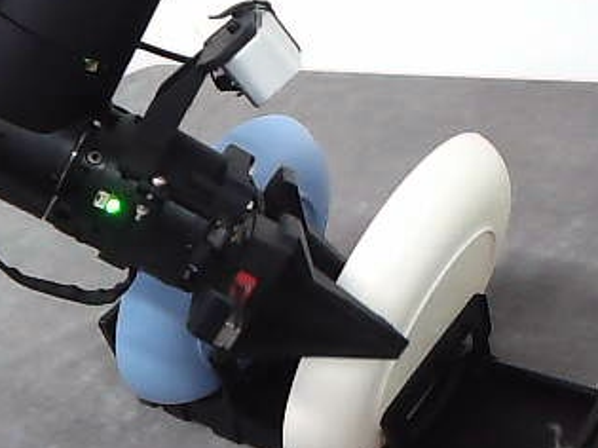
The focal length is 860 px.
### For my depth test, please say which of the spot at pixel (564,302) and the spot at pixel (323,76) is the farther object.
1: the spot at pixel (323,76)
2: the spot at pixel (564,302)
1

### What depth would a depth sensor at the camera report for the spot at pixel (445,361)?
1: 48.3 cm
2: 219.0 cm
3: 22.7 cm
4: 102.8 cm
1

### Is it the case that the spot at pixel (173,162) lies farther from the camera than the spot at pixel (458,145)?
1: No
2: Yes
1

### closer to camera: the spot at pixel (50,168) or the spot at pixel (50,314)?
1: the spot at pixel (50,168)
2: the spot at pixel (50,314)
1

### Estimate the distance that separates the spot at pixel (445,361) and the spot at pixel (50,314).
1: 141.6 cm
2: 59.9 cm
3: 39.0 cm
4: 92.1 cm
3

